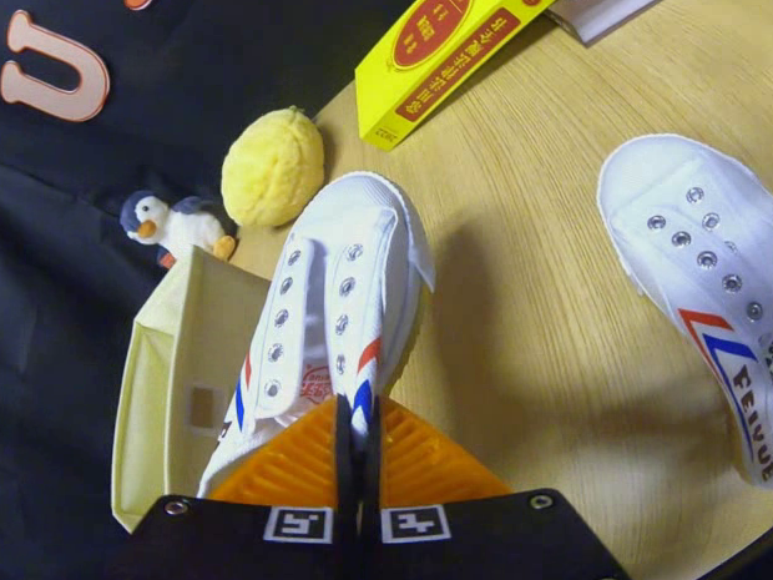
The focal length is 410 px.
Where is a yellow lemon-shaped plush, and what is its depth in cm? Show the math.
Pixel: (273, 172)
Endpoints: (223, 166), (322, 166)
Size in pixels = 322 - 223 = 99 px
True size ≈ 12.9 cm
Distance = focal length · true size / size in pixels = 410 · 12.9 / 99 = 53.4 cm
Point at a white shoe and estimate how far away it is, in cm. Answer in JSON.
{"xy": [683, 237], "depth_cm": 14.8}
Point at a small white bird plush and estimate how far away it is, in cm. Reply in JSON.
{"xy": [178, 225], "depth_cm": 68.5}
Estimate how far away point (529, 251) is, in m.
0.26
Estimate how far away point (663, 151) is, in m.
0.18
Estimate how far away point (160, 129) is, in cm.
83.7
